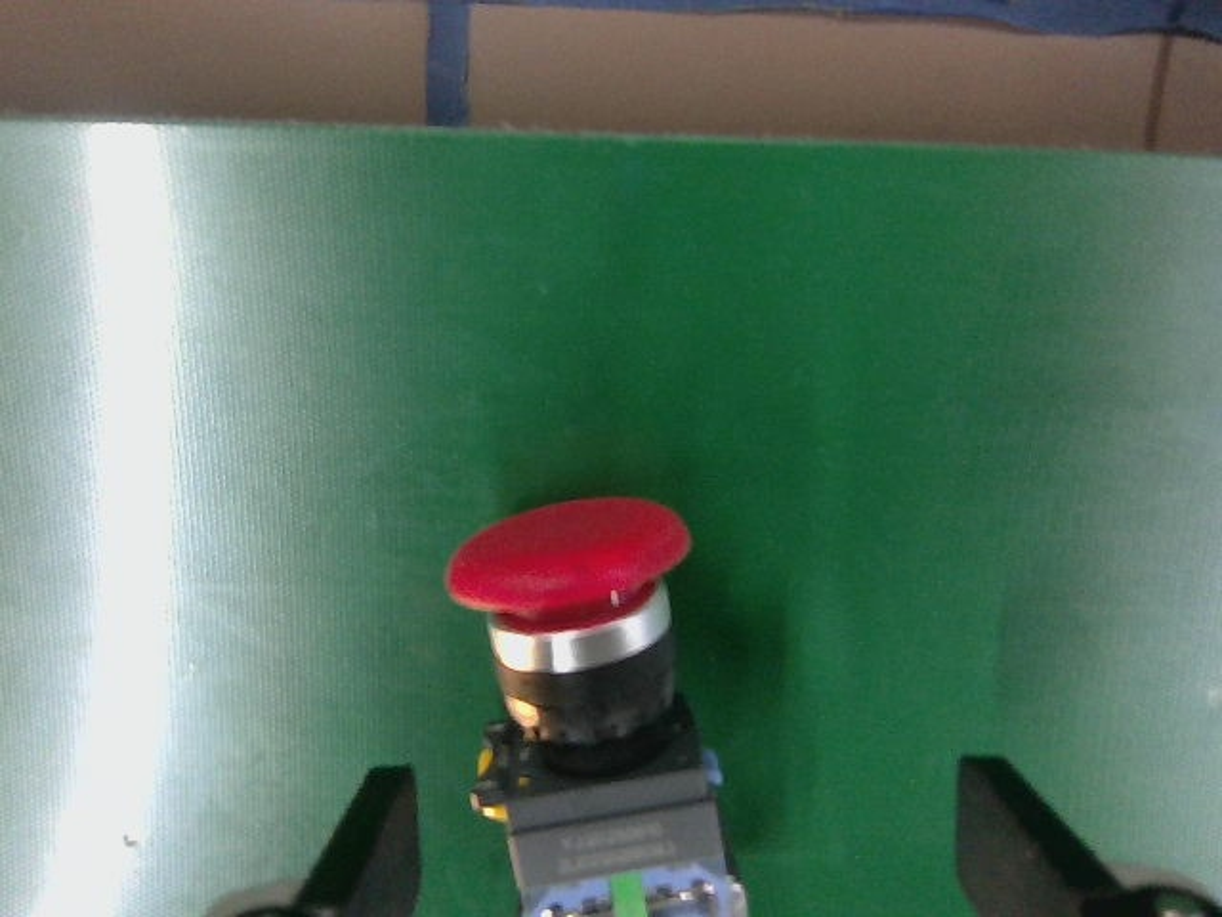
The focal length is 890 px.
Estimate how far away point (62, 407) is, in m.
0.15
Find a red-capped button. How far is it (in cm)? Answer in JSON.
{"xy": [558, 558], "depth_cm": 13.4}
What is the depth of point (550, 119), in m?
0.21
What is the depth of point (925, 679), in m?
0.17
